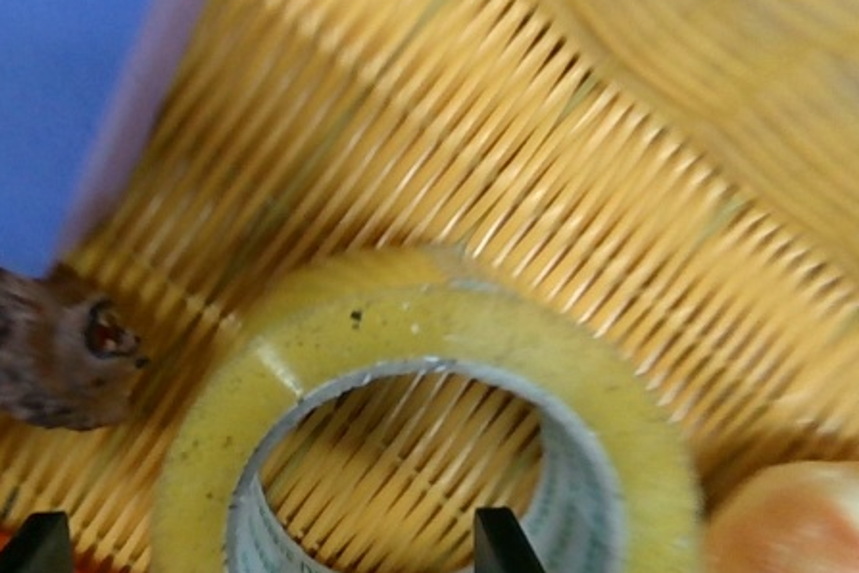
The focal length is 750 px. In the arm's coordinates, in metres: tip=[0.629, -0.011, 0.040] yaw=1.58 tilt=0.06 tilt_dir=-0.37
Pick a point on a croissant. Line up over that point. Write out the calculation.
Croissant: pixel (829, 560)
Spot straight below the gripper: (283, 462)
Error right in the image ≈ 0.121 m
Error up in the image ≈ -0.007 m
Image right, in the arm's axes = (cos(yaw), sin(yaw)) = (cos(1.58), sin(1.58)) = (-0.009, 1.000)
Image up, in the arm's axes = (-sin(yaw), cos(yaw)) = (-1.000, -0.009)
Move = error right × image right + error up × image up = 0.121 × (-0.009, 1.000) + (-0.007) × (-1.000, -0.009) = (0.006, 0.121) m
Goal = tip + move = (0.629, -0.011) + (0.006, 0.121) = (0.635, 0.110) m
Distance to move = √(0.006² + 0.121²) = 0.121 m
Lined up before moving (within 0.02 m)? 0.121 ≥ 0.02, so no
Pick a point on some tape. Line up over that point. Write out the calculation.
Tape: pixel (281, 366)
Spot straight below the gripper: (283, 462)
Error right in the image ≈ 0.004 m
Error up in the image ≈ 0.042 m
Image right, in the arm's axes = (cos(yaw), sin(yaw)) = (cos(1.58), sin(1.58)) = (-0.009, 1.000)
Image up, in the arm's axes = (-sin(yaw), cos(yaw)) = (-1.000, -0.009)
Move = error right × image right + error up × image up = 0.004 × (-0.009, 1.000) + 0.042 × (-1.000, -0.009) = (-0.042, 0.004) m
Goal = tip + move = (0.629, -0.011) + (-0.042, 0.004) = (0.587, -0.007) m
Distance to move = √((-0.042)² + 0.004²) = 0.042 m
Lined up before moving (within 0.02 m)? 0.042 ≥ 0.02, so no
